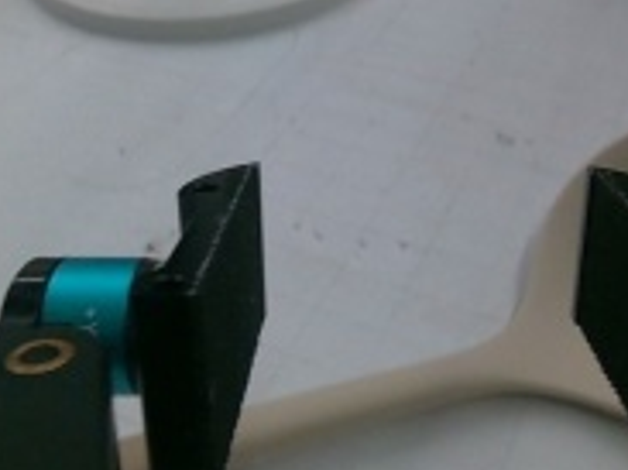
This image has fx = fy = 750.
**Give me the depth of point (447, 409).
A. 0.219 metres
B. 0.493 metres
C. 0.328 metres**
A

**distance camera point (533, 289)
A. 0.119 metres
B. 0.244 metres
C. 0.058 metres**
B

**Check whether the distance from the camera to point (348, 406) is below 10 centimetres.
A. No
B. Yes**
A

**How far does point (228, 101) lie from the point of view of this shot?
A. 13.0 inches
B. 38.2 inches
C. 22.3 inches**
A

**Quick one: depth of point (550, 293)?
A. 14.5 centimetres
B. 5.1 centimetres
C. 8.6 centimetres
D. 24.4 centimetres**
D

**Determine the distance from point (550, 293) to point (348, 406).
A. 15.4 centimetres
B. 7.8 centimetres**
B

